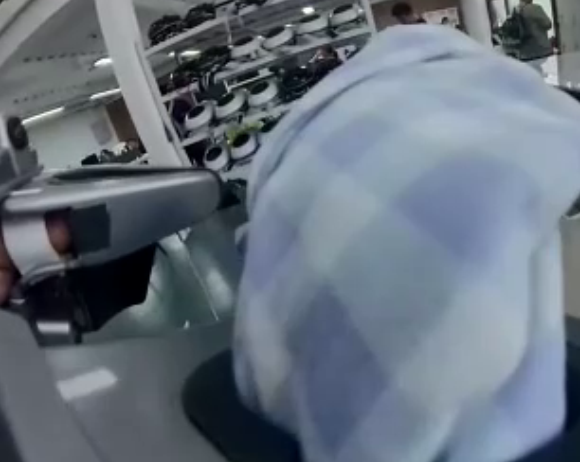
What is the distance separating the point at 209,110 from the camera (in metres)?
2.54

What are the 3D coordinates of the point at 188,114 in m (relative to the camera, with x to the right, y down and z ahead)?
(-0.970, -0.993, 2.612)

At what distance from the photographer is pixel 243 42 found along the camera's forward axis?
85.62 inches

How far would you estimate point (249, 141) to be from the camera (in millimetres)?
2604

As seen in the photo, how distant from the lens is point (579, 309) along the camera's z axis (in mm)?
432

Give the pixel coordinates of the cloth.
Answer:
(391, 250)

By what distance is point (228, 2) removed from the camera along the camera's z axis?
6.376 ft

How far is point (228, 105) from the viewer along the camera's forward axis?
2.44m

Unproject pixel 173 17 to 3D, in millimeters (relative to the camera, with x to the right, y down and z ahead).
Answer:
(-1139, -1670, 2144)

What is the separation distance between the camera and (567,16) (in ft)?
5.63

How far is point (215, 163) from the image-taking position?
9.068 feet

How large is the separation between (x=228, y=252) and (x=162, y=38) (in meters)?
1.81
